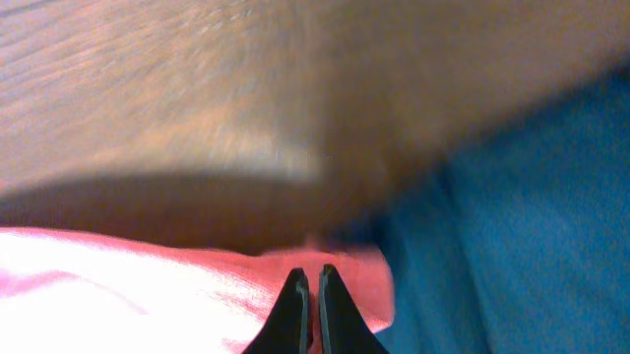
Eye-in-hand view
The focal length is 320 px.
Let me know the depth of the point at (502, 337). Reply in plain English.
The z-distance from the camera to the point at (502, 337) is 13.5 cm.
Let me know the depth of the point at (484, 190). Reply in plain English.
The z-distance from the camera to the point at (484, 190) is 12.9 cm.
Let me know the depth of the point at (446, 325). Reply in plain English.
The z-distance from the camera to the point at (446, 325) is 13.9 cm.
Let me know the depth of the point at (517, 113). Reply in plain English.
The z-distance from the camera to the point at (517, 113) is 12.3 cm.
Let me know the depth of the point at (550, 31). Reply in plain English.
The z-distance from the camera to the point at (550, 31) is 11.7 cm.
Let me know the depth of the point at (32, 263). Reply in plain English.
The z-distance from the camera to the point at (32, 263) is 16.2 cm.
